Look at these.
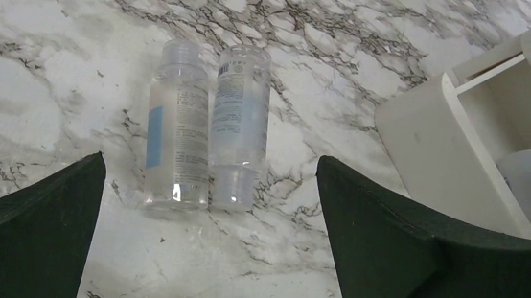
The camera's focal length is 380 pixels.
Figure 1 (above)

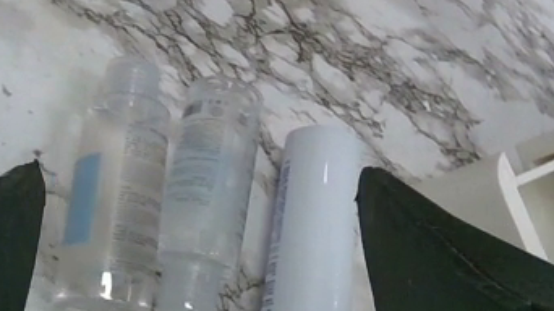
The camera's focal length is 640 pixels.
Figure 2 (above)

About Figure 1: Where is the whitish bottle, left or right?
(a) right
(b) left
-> b
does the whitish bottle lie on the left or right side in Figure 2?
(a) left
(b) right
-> a
